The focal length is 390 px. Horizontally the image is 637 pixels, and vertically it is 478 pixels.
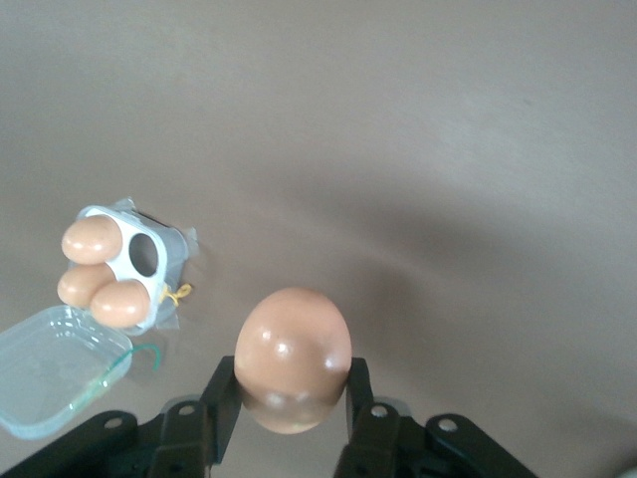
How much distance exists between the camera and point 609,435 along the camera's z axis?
26.3 cm

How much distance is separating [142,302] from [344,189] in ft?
0.66

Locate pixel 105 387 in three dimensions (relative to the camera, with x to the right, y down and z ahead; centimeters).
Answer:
(-18.2, 12.4, 32.1)

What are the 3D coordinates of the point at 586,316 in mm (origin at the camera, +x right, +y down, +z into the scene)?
(179, 51, 257)

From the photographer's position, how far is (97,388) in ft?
1.02

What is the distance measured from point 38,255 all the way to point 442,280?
17.08 inches

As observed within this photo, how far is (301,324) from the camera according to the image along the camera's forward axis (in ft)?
0.47

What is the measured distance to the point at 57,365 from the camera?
33.8 centimetres

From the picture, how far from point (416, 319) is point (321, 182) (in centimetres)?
12.9

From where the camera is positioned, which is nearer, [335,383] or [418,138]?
[335,383]

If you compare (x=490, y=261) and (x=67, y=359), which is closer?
(x=490, y=261)

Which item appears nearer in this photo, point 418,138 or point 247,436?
point 418,138

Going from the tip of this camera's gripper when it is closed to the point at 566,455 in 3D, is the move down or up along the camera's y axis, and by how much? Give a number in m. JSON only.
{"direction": "down", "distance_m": 0.095}

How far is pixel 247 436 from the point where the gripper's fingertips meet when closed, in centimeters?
24.9

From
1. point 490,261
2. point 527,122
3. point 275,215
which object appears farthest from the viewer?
point 275,215

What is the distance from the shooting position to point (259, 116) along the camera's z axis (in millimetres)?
315

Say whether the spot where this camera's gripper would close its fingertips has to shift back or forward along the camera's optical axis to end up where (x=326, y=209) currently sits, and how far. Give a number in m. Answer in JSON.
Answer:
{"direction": "forward", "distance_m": 0.144}

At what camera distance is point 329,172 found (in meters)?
0.30

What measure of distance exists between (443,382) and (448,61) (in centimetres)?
23.6

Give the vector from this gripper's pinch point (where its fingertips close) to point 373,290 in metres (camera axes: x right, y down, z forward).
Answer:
(0.052, -0.021, 0.141)

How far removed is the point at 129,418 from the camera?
0.366 ft

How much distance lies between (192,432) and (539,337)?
0.25 m

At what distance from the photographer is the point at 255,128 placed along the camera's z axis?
31.8cm

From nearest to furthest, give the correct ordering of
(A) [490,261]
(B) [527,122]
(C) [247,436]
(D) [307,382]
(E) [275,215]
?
1. (D) [307,382]
2. (B) [527,122]
3. (A) [490,261]
4. (E) [275,215]
5. (C) [247,436]

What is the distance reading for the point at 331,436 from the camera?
1.106ft

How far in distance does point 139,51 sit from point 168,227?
161 mm

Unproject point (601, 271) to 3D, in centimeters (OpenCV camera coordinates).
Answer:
(18.4, 2.0, 25.0)
